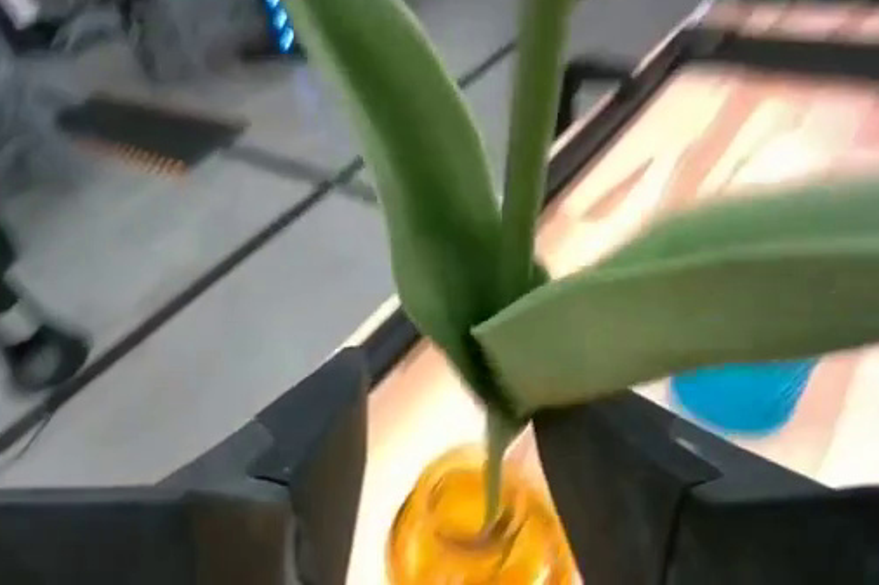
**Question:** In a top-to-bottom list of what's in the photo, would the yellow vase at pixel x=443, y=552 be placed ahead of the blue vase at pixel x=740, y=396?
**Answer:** No

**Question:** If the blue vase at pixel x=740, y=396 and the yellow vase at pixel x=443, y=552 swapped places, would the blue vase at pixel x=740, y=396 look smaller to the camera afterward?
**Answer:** No

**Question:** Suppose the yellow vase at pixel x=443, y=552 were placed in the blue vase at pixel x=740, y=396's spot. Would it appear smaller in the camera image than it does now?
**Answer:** Yes

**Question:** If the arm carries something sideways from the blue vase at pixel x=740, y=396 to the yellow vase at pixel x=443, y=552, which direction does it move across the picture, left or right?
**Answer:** Left

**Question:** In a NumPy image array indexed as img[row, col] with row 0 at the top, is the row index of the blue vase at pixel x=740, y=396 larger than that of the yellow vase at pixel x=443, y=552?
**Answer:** No

